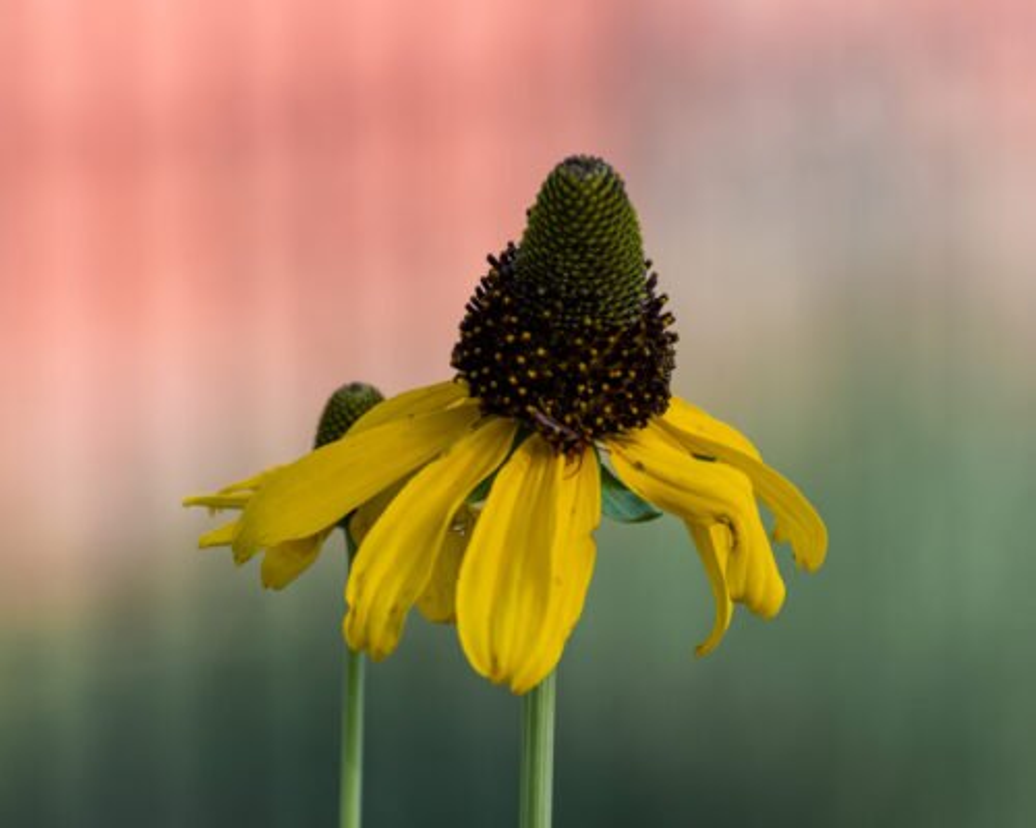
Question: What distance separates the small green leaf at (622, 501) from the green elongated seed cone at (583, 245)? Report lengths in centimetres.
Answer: 3.7 centimetres

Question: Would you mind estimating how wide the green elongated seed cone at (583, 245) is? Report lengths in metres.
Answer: 0.018 metres

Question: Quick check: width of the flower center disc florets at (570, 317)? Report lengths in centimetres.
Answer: 2.9 centimetres

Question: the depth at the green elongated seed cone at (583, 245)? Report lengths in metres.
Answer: 0.360 metres

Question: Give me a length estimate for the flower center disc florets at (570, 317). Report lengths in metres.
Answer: 0.043 metres

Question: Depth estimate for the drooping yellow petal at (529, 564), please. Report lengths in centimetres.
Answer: 33.7 centimetres

